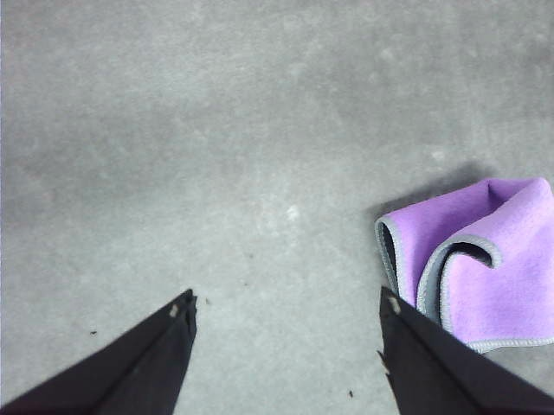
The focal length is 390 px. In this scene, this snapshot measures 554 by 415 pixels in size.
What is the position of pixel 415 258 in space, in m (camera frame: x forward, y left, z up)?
(0.283, -0.091, -0.037)

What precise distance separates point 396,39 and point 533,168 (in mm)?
159

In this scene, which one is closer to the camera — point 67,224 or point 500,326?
point 67,224

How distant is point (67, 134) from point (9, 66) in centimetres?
5.7

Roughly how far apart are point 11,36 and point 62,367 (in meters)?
0.218

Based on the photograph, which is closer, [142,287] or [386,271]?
[142,287]

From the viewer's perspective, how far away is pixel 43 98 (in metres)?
0.259

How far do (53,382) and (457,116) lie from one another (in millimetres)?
326

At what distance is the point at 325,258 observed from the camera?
29.3 centimetres

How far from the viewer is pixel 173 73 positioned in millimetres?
278

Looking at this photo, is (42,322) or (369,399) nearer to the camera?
(42,322)

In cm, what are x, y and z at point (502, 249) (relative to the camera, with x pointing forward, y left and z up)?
(23.9, -12.9, -2.6)

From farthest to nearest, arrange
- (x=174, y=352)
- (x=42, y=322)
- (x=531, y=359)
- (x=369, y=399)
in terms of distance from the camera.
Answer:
(x=531, y=359) > (x=369, y=399) > (x=42, y=322) > (x=174, y=352)

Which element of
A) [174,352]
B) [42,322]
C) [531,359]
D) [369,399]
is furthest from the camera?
[531,359]

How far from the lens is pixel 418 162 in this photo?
0.313 meters

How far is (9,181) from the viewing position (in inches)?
9.92

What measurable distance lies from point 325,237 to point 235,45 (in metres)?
0.156

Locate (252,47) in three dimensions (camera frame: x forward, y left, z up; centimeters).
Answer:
(29.1, 2.6, 11.8)

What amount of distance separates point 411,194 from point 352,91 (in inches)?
3.68

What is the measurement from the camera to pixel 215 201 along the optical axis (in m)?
0.279

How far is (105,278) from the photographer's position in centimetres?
26.1

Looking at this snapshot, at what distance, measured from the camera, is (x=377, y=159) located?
30.6 cm

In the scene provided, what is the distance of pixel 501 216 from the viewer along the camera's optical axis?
25.7 centimetres
